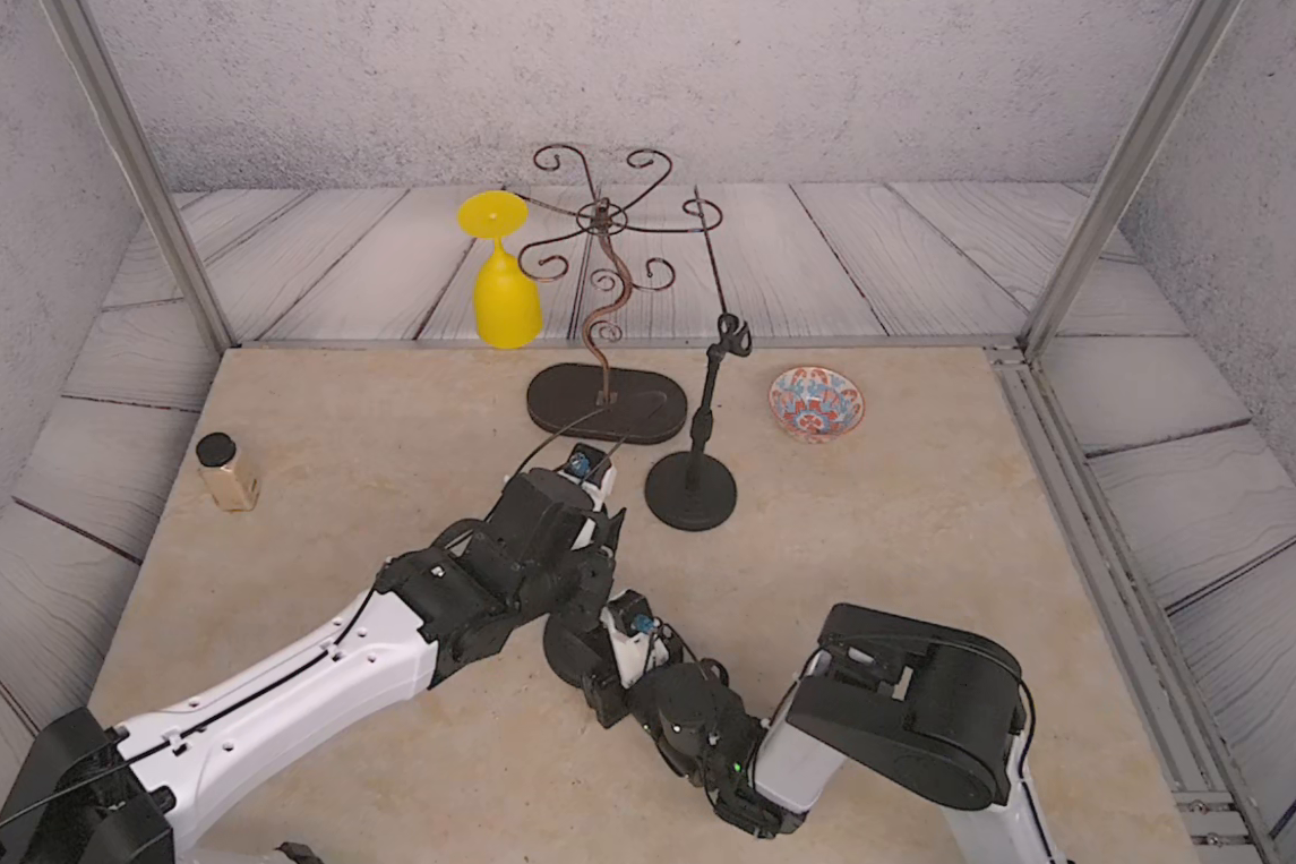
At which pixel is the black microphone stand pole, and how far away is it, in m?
(734, 336), 0.911 m
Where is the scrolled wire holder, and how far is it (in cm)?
(542, 257), 86.1 cm
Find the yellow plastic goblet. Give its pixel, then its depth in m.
(508, 306), 0.981 m
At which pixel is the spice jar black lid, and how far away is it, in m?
(215, 450), 0.997 m
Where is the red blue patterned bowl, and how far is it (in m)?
(816, 404), 1.140 m
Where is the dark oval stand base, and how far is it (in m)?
(554, 377), 1.187 m
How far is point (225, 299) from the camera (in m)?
1.216
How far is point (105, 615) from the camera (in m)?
0.972
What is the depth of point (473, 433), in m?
1.143
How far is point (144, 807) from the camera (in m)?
0.417
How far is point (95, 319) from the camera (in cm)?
96.1
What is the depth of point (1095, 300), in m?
1.164
